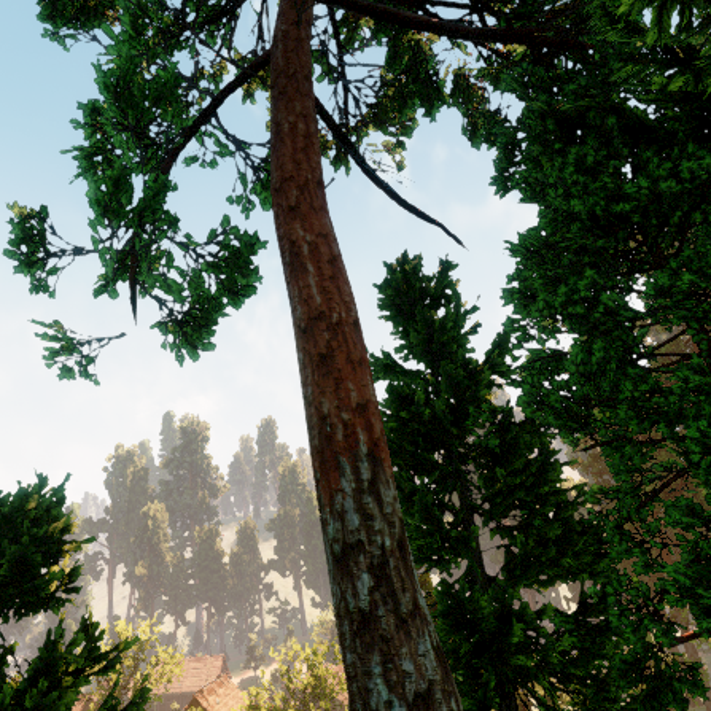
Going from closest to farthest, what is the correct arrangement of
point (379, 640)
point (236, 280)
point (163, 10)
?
1. point (379, 640)
2. point (236, 280)
3. point (163, 10)

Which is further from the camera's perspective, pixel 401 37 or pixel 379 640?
pixel 401 37

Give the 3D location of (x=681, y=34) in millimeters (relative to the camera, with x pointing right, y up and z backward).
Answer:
(11440, 11386, -20111)

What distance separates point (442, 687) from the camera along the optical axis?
5.59 metres

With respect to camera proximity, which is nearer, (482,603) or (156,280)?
(482,603)

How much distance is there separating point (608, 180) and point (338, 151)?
14940 mm

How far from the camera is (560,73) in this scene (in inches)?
693

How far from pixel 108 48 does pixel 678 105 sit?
14337 mm

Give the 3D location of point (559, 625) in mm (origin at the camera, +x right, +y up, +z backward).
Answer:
(4576, -6214, -11960)

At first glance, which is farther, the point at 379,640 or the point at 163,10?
the point at 163,10

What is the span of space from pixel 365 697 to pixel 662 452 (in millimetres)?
69987

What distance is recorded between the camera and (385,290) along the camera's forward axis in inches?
628

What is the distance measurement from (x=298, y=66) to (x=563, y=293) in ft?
27.0

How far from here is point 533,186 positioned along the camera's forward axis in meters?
14.9

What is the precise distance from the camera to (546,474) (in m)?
12.5

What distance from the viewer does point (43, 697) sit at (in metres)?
10.3

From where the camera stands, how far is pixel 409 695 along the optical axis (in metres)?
5.39

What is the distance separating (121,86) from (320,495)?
33.7 feet

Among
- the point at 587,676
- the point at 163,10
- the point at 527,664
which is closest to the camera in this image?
the point at 527,664

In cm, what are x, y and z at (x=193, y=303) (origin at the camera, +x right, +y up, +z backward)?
(-514, 162, -1556)

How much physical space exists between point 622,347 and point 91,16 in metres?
22.6

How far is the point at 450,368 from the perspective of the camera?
13.0 metres

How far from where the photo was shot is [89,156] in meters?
14.8
